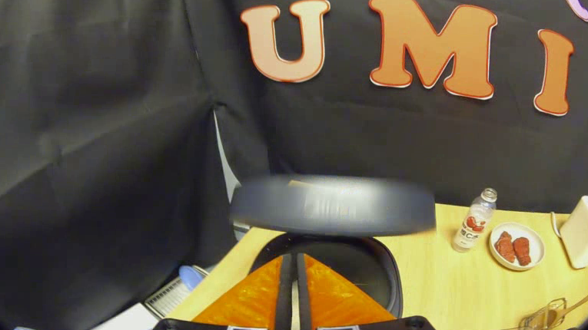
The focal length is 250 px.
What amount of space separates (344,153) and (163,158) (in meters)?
0.64

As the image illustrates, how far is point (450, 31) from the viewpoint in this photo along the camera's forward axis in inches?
18.42

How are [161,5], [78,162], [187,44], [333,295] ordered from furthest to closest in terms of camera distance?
[187,44] > [161,5] > [78,162] > [333,295]

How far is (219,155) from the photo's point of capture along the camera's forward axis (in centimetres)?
115.1

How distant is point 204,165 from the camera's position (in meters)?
1.05

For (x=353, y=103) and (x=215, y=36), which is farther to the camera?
(x=215, y=36)

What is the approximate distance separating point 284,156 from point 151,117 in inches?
20.63

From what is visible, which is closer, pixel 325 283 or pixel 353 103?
pixel 325 283

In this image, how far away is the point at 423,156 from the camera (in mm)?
673

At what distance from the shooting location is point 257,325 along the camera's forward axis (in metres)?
0.07

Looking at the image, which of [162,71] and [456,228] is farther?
[162,71]

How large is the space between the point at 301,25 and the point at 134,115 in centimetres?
63.1

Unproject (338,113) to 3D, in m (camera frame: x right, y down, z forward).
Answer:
(0.140, -0.183, 0.741)

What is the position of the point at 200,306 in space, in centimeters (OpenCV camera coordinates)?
(-20.7, 36.8, 44.0)

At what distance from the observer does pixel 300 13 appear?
642 mm

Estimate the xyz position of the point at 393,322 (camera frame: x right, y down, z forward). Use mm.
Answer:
(36, 65, 66)

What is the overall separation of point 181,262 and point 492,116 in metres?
1.42

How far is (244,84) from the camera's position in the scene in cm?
96.1

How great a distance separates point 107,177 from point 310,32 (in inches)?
31.29

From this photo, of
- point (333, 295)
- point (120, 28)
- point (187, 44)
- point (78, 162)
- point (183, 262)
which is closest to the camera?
point (333, 295)

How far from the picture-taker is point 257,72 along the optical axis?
35.81 inches

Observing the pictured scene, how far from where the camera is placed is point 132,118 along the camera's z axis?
0.64 metres

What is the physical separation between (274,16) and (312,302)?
0.89 meters
